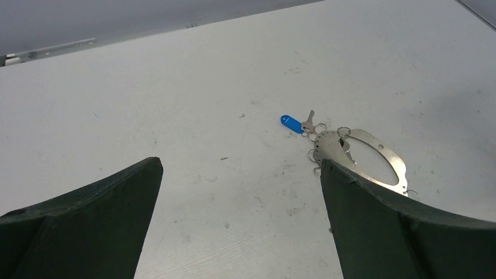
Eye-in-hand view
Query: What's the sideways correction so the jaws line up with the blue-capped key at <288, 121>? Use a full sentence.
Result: Laterally, the blue-capped key at <288, 121> lies away from the gripper tips by 7.3 centimeters to the right.
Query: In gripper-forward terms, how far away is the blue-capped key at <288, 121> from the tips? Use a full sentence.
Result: The gripper's remaining advance to be level with the blue-capped key at <288, 121> is 24.4 centimeters.
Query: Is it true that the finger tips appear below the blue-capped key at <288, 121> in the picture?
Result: Yes.
